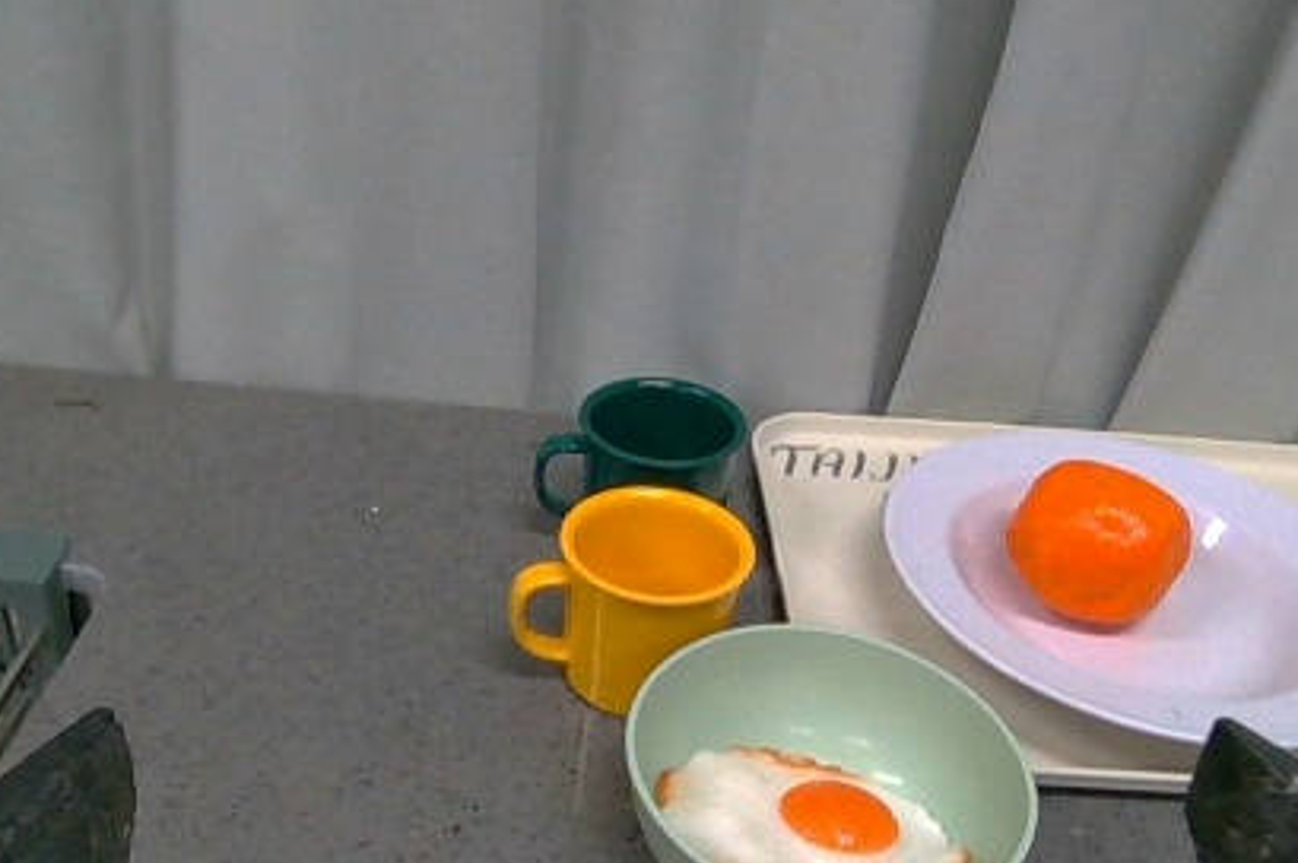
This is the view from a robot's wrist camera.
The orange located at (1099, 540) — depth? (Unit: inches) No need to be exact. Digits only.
21
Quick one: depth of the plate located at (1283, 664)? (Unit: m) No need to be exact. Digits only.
0.56
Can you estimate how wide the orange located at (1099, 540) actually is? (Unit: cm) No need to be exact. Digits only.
7
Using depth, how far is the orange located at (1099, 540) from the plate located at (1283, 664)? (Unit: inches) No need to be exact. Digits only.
4
